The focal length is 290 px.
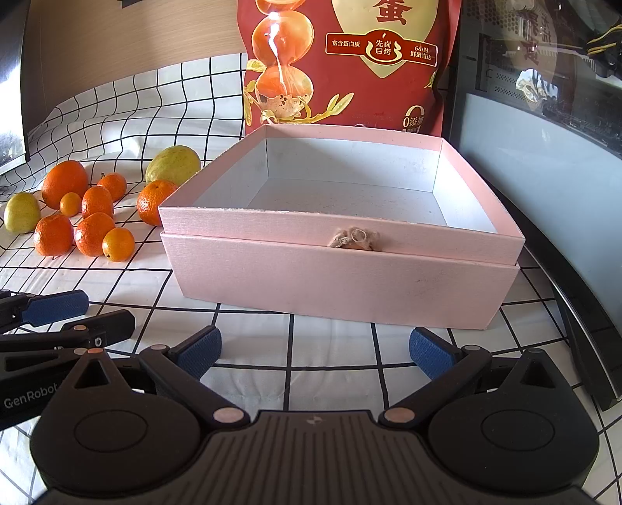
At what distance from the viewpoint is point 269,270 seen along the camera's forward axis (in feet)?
0.50

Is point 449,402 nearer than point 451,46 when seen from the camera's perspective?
Yes

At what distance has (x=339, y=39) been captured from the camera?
236 millimetres

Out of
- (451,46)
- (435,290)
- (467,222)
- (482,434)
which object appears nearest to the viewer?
(482,434)

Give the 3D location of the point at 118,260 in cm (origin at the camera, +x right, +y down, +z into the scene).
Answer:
(-16.6, -0.1, 20.5)

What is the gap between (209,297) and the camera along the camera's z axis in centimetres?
17.6

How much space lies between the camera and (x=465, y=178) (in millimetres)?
207

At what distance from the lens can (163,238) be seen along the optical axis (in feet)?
0.49

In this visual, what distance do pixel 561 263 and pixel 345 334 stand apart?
15.9 cm

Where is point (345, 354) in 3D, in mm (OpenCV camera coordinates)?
(17, 50, 149)

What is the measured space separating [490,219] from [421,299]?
0.07 metres

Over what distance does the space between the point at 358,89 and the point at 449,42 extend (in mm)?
124

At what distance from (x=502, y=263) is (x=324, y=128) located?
22.7 cm

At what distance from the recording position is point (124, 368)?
7.0 centimetres

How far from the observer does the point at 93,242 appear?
200 millimetres

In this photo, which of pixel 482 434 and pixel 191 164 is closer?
pixel 482 434

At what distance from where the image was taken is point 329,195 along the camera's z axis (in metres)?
0.28

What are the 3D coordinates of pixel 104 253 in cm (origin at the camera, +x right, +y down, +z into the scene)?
(-17.9, -0.7, 20.0)

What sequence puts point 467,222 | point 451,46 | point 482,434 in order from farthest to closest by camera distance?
point 451,46 → point 467,222 → point 482,434

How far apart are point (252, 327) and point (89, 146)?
1.488 ft

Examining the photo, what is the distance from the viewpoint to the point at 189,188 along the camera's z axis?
0.548 ft

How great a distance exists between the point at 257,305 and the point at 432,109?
0.28 metres

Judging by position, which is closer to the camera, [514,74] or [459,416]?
[459,416]
